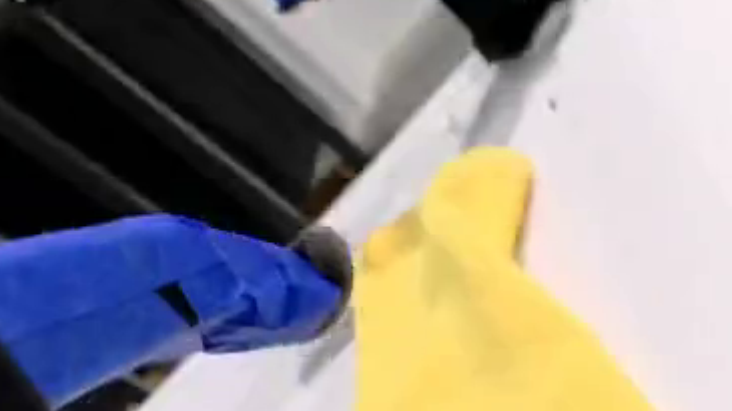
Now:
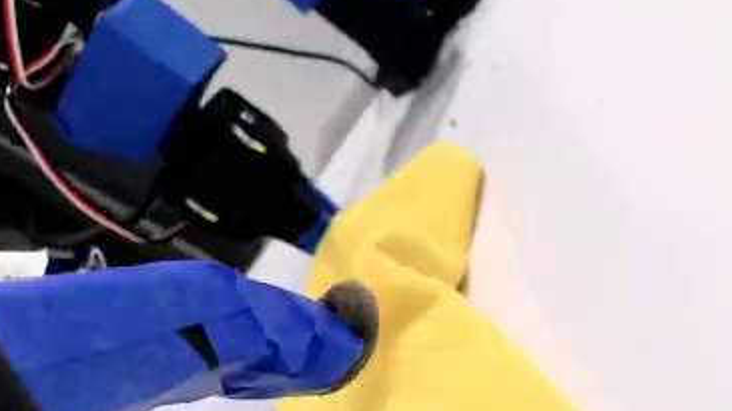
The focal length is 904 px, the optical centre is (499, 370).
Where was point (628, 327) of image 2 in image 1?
[731, 354]
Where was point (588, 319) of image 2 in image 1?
[688, 338]
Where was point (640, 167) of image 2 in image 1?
out of view
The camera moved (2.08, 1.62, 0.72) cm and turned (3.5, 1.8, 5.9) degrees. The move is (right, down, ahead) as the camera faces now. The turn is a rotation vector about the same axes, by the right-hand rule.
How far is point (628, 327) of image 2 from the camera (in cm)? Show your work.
Match in image 1: (731, 354)
Lens distortion: small
Corrected for the turn = (731, 354) rotated by (-3.5, -1.8, -5.9) degrees = (701, 387)
Parallax in x = 701 - 628 = 73 px
Pixels from centre = 701 - 499 = 202 px
Depth = (focal length * move right - pixels from centre * move ahead) / parallax = (904 * 2.08 - 202 * 0.72) / 73 = (1880.32 - 145.44) / 73 = 1734.88 / 73 = 23.8 cm
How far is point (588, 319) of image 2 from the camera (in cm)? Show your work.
Match in image 1: (688, 338)
Lens distortion: small
Corrected for the turn = (688, 338) rotated by (-3.5, -1.8, -5.9) degrees = (657, 376)
Parallax in x = 657 - 588 = 69 px
Pixels from centre = 657 - 499 = 158 px
Depth = (focal length * move right - pixels from centre * move ahead) / parallax = (904 * 2.08 - 158 * 0.72) / 69 = (1880.32 - 113.76) / 69 = 1766.56 / 69 = 25.6 cm
